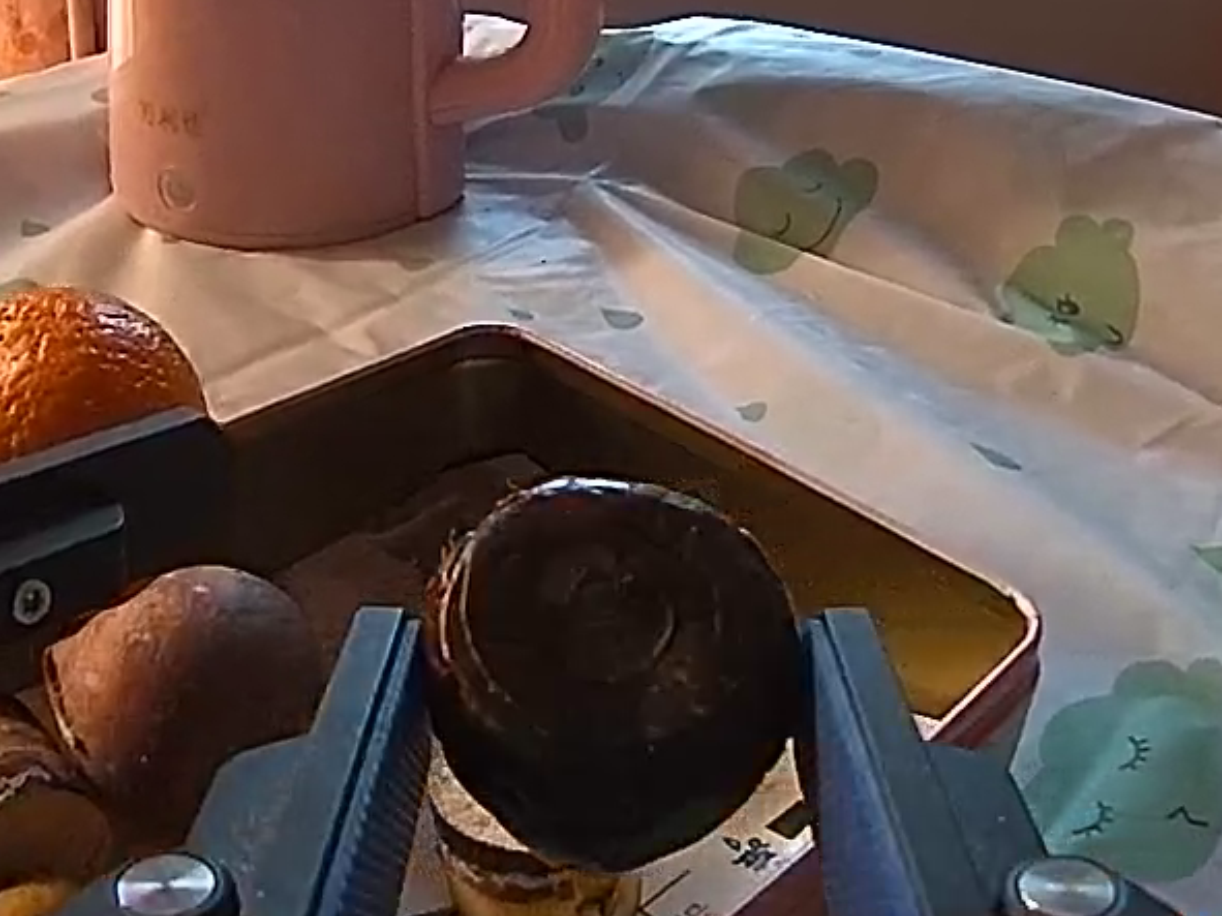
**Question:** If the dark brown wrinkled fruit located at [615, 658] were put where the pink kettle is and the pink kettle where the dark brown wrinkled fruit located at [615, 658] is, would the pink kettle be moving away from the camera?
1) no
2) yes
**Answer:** 1) no

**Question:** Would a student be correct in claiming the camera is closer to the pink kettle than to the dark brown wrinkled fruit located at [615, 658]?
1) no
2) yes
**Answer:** 1) no

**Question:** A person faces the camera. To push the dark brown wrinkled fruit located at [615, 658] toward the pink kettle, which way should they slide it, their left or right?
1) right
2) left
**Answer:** 1) right

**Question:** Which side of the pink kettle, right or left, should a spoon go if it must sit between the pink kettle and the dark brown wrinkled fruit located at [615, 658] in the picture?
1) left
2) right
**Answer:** 2) right

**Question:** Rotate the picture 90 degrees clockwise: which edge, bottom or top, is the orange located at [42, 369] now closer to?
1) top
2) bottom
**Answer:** 1) top

